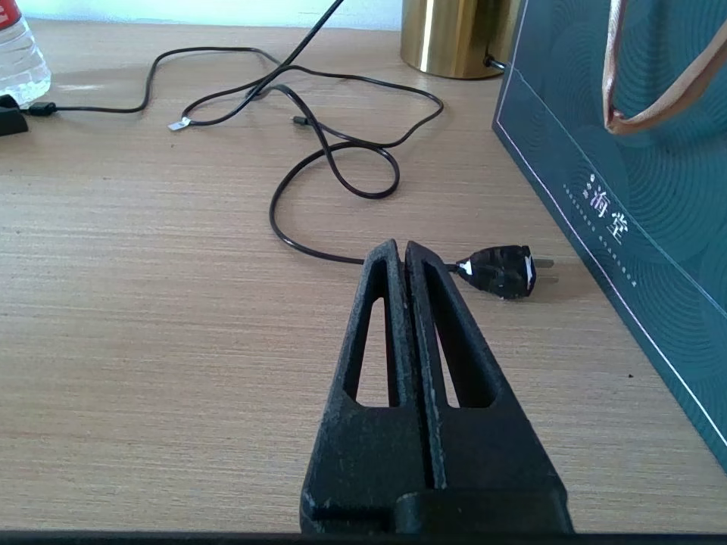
How far is the surface at (684,33) from where the picture was taken? I need it in inches. Leave out the unit.
8.5

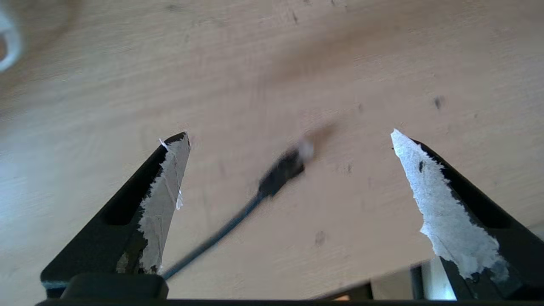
How far is the surface at (267,259) from where the picture was taken? I need it in inches. Leave out the unit.
8.7

